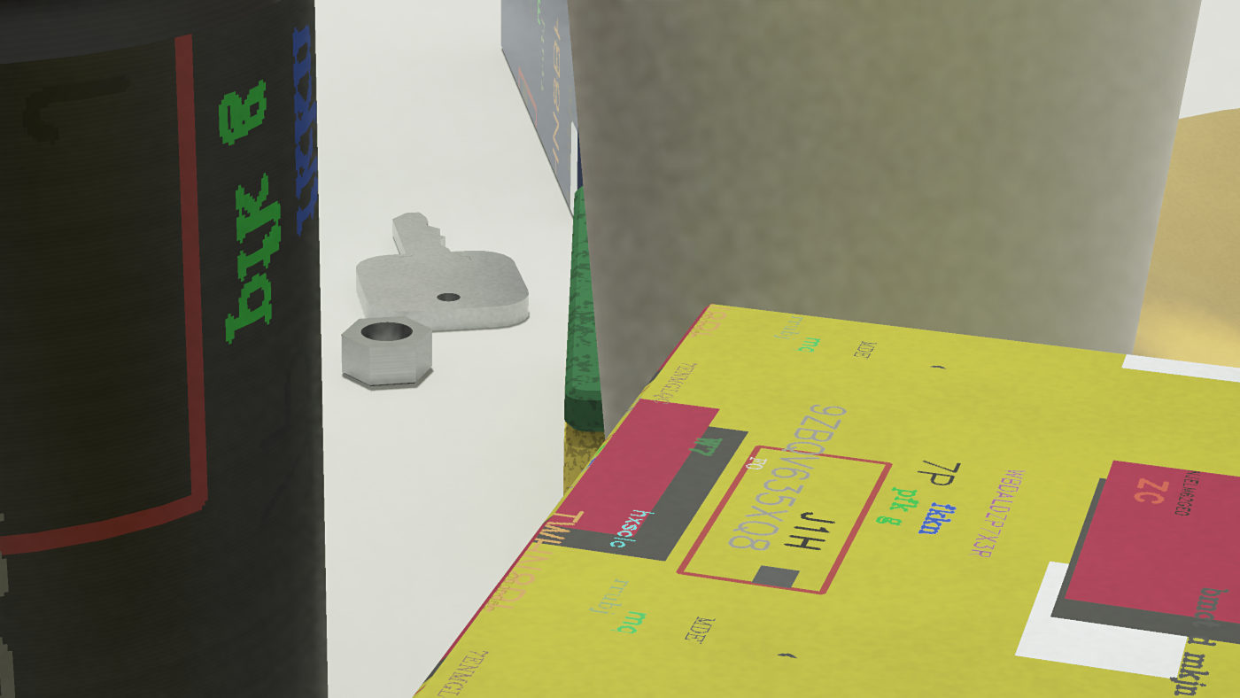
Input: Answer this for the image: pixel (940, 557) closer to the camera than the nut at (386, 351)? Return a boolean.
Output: True
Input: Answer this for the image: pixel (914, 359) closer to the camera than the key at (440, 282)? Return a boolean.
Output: True
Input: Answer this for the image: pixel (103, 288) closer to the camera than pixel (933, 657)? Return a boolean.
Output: False
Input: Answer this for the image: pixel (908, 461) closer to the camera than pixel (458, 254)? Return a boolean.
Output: True
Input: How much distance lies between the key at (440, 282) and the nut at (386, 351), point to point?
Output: About 1.5 inches.
